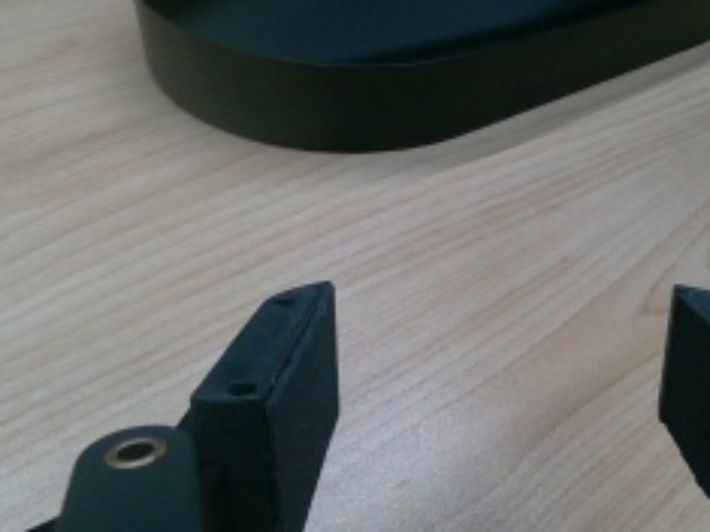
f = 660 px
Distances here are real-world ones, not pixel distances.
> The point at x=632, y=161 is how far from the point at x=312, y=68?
4.5 inches
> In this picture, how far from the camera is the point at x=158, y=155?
8.6 inches
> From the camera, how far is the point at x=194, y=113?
9.2 inches
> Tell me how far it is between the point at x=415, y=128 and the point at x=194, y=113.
3.0 inches
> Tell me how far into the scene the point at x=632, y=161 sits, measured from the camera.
8.7 inches
